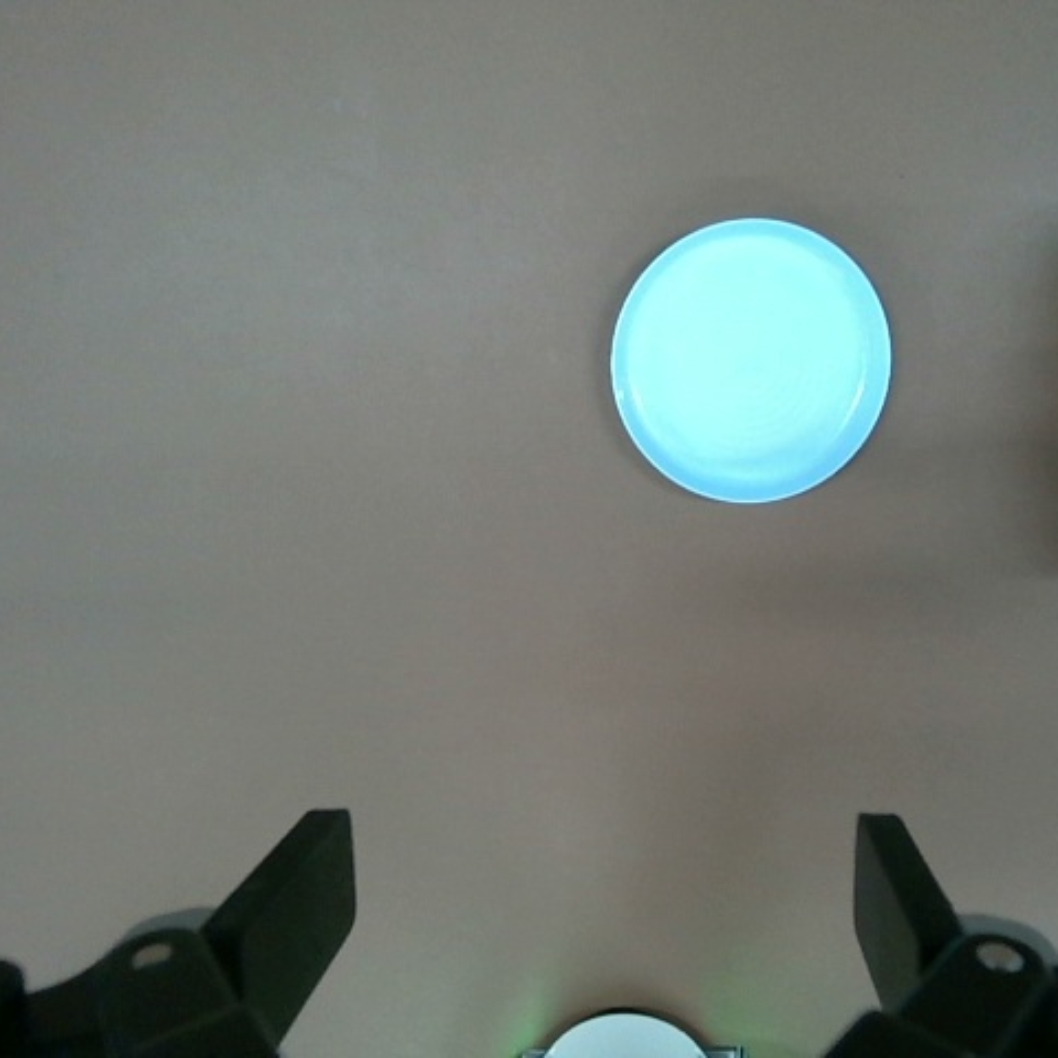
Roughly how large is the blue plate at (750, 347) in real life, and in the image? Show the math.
Actual span ≈ 18.7 cm
Opposite edges: (651, 461), (852, 260)
Span in pixels = sqrt((852 - 651)^2 + (461 - 260)^2) = 284 px
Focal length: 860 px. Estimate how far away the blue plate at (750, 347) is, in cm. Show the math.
Depth = focal length * actual span / span in pixels = 860 * 18.7 / 284 = 56.6 cm
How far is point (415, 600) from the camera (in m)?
0.624
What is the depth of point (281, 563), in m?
0.617
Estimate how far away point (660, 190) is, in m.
0.561
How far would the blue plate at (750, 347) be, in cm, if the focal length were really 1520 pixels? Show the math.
Depth = focal length * actual span / span in pixels = 1520 * 18.7 / 284 = 100.1 cm
